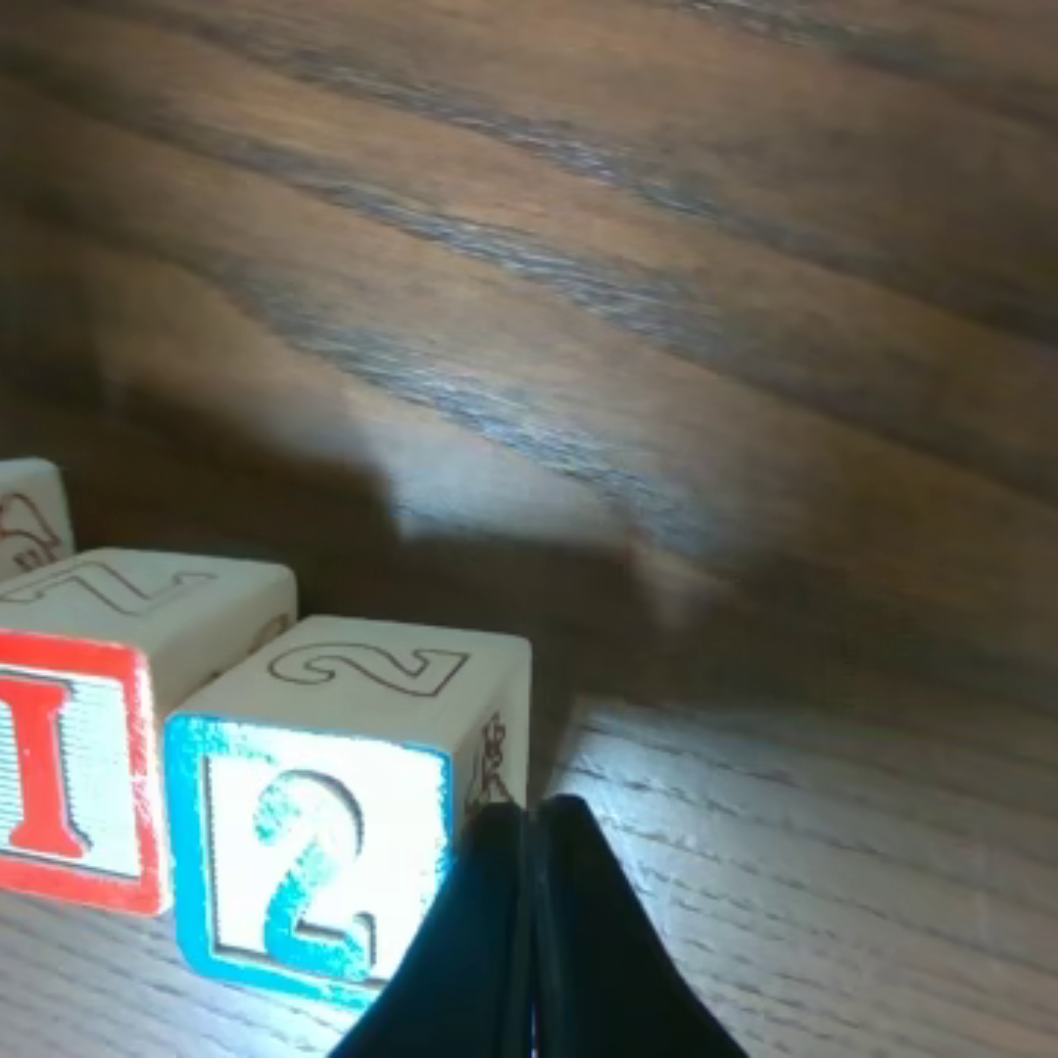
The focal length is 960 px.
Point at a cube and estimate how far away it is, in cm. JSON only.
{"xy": [348, 745], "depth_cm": 8.6}
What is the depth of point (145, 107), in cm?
11.0
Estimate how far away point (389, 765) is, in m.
0.085
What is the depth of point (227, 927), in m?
0.092
